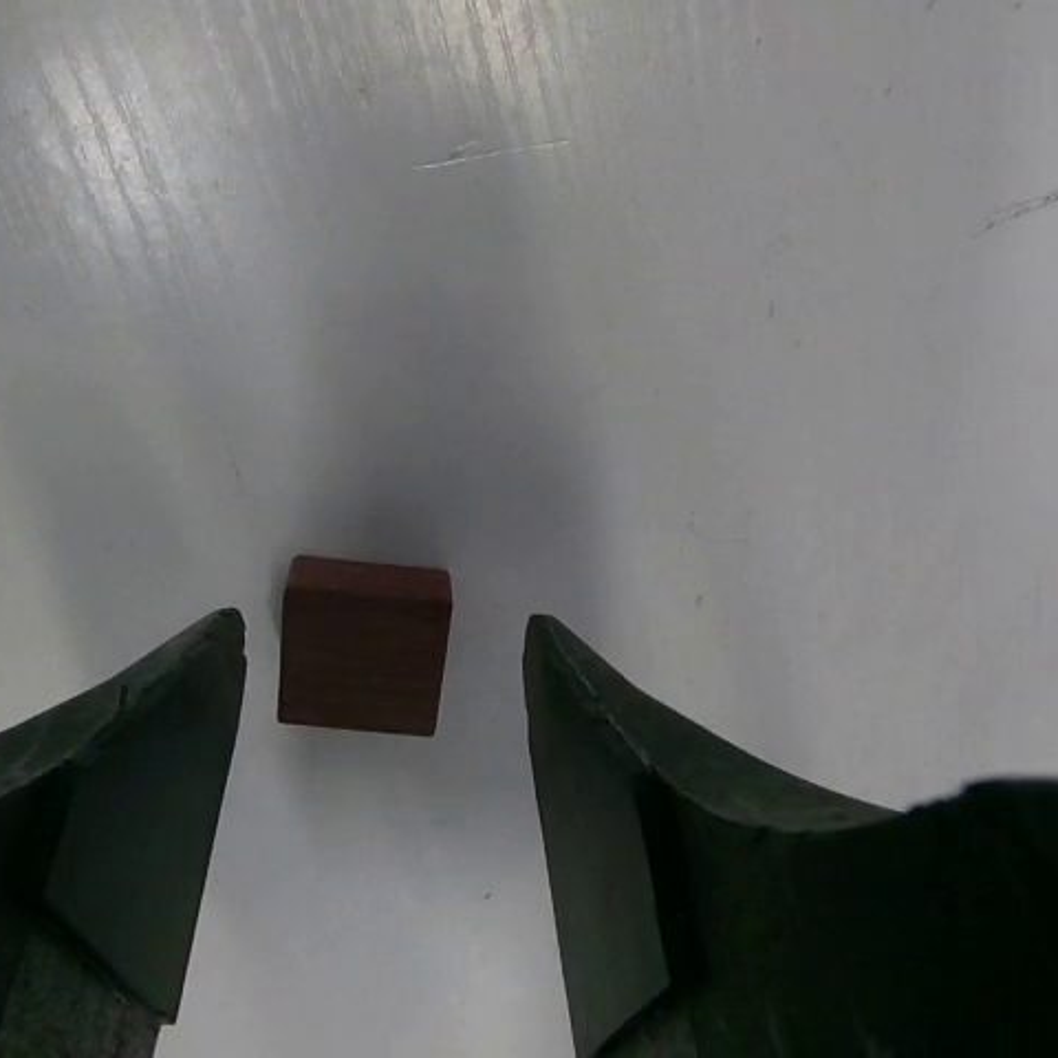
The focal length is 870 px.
<question>How wide must the gripper open to fit around the dark reddish-brown block?
[a] 2.9cm [b] 5.7cm</question>
<answer>[a]</answer>
<question>Depth reading at the dark reddish-brown block?
[a] 15.4cm [b] 9.8cm [c] 6.2cm</question>
<answer>[a]</answer>
